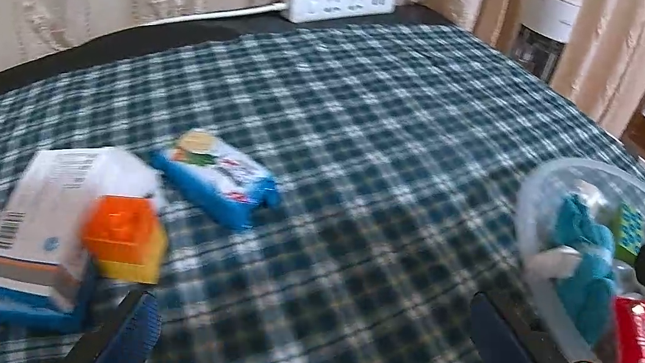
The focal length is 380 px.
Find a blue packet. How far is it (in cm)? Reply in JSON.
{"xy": [216, 176], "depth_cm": 23.3}
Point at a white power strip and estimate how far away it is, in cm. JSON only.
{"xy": [315, 2], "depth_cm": 48.2}
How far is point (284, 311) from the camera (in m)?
0.195
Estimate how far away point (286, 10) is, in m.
0.482
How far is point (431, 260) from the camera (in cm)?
22.6
